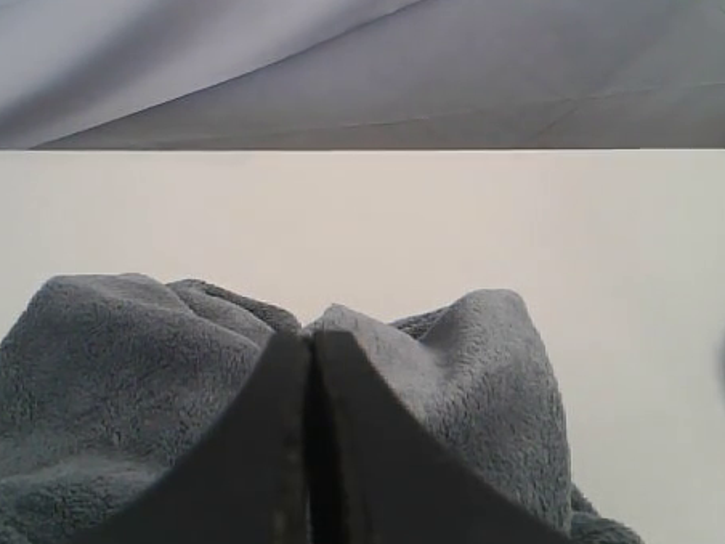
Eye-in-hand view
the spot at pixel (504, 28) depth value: 81.6 cm.
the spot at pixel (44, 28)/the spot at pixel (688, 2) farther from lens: The spot at pixel (688, 2).
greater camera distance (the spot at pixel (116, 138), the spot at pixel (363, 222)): The spot at pixel (116, 138).
